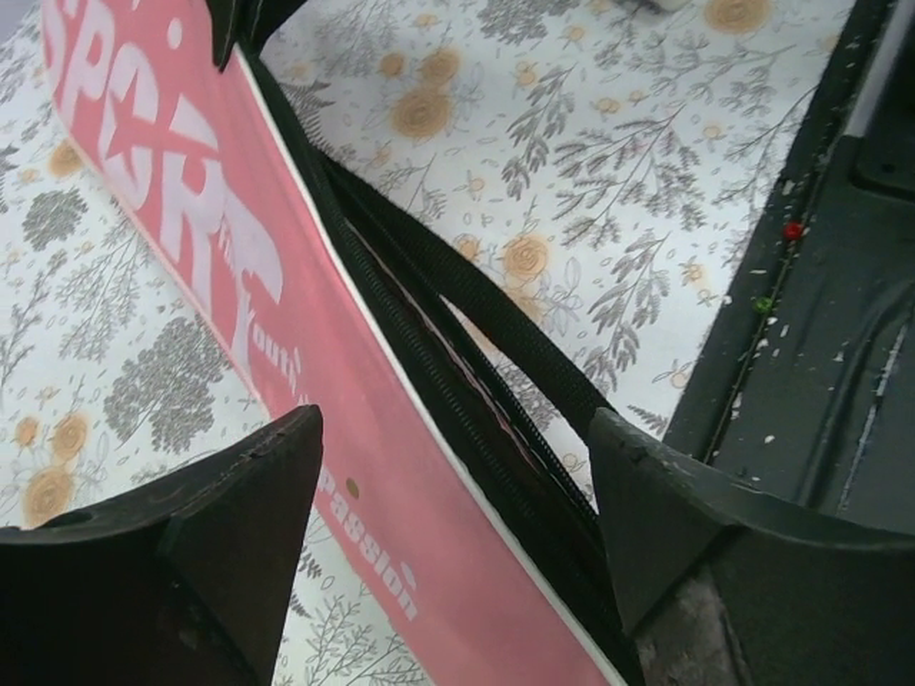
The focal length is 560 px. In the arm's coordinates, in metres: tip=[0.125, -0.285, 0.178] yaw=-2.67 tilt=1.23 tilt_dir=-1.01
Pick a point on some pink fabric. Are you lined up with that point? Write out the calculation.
Pink fabric: at (173, 129)
Going straight down, the gripper lands at: (467, 434)
Error right in the picture ~ -0.190 m
Error up in the picture ~ 0.198 m
Picture right, in the arm's axes = (cos(yaw), sin(yaw)) = (cos(-2.67), sin(-2.67)) = (-0.891, -0.454)
Picture up, in the arm's axes = (-sin(yaw), cos(yaw)) = (0.454, -0.891)
Move = error right * picture right + error up * picture up = -0.190 * (-0.891, -0.454) + 0.198 * (0.454, -0.891) = (0.259, -0.090) m
Goal = tip + move = (0.125, -0.285) + (0.259, -0.090) = (0.384, -0.375) m
Length of the move = sqrt(0.259**2 + (-0.090)**2) = 0.274 m
Lined up (within 0.02 m)? 0.274 >= 0.02, so no
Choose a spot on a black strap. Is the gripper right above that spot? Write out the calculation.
Black strap: at (443, 267)
Going straight down, the gripper lands at: (467, 434)
Error right in the picture ~ -0.014 m
Error up in the picture ~ 0.070 m
Picture right, in the arm's axes = (cos(yaw), sin(yaw)) = (cos(-2.67), sin(-2.67)) = (-0.891, -0.454)
Picture up, in the arm's axes = (-sin(yaw), cos(yaw)) = (0.454, -0.891)
Move = error right * picture right + error up * picture up = -0.014 * (-0.891, -0.454) + 0.070 * (0.454, -0.891) = (0.044, -0.056) m
Goal = tip + move = (0.125, -0.285) + (0.044, -0.056) = (0.169, -0.341) m
Length of the move = sqrt(0.044**2 + (-0.056)**2) = 0.071 m
Lined up (within 0.02 m)? 0.071 >= 0.02, so no
